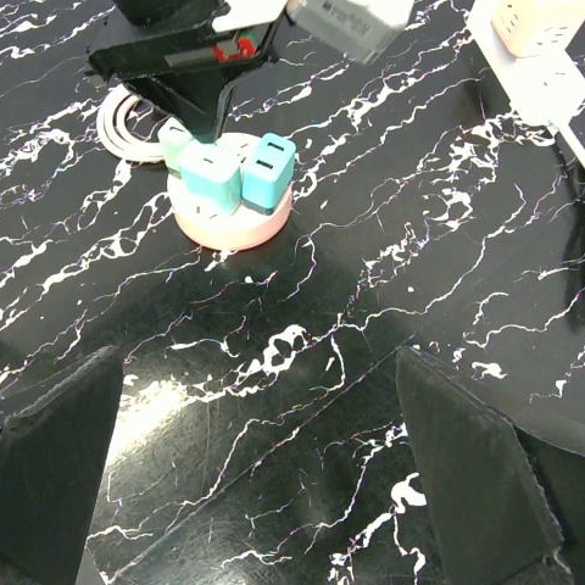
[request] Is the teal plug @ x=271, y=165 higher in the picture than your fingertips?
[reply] yes
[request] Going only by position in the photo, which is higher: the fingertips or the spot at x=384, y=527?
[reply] the fingertips
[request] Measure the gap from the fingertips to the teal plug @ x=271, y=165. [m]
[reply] 0.215 m
